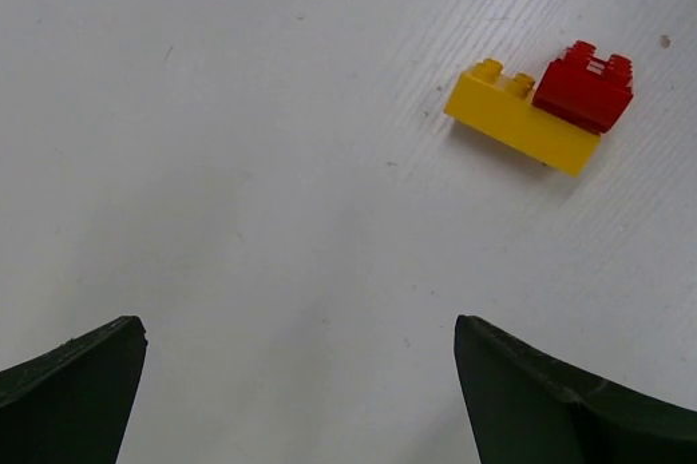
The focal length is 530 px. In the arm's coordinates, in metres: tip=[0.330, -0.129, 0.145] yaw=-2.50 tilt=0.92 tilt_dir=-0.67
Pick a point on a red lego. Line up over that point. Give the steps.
Red lego: pixel (586, 90)
Going straight down, the gripper lands at: (386, 297)
Error right in the picture: about 0.087 m
Error up in the picture: about 0.082 m
Picture right, in the arm's axes = (cos(yaw), sin(yaw)) = (cos(-2.50), sin(-2.50)) = (-0.801, -0.598)
Picture up, in the arm's axes = (-sin(yaw), cos(yaw)) = (0.598, -0.801)
Move = error right * picture right + error up * picture up = 0.087 * (-0.801, -0.598) + 0.082 * (0.598, -0.801) = (-0.021, -0.118) m
Goal = tip + move = (0.330, -0.129) + (-0.021, -0.118) = (0.309, -0.247) m
Distance to move = sqrt((-0.021)^2 + (-0.118)^2) = 0.120 m
Already lined up (within 0.02 m)? 0.120 >= 0.02, so no
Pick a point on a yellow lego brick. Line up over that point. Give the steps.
Yellow lego brick: pixel (491, 102)
Going straight down, the gripper lands at: (386, 297)
Error right in the picture: about 0.053 m
Error up in the picture: about 0.086 m
Picture right, in the arm's axes = (cos(yaw), sin(yaw)) = (cos(-2.50), sin(-2.50)) = (-0.801, -0.598)
Picture up, in the arm's axes = (-sin(yaw), cos(yaw)) = (0.598, -0.801)
Move = error right * picture right + error up * picture up = 0.053 * (-0.801, -0.598) + 0.086 * (0.598, -0.801) = (0.009, -0.101) m
Goal = tip + move = (0.330, -0.129) + (0.009, -0.101) = (0.339, -0.230) m
Distance to move = sqrt(0.009^2 + (-0.101)^2) = 0.101 m
Already lined up (within 0.02 m)? 0.101 >= 0.02, so no
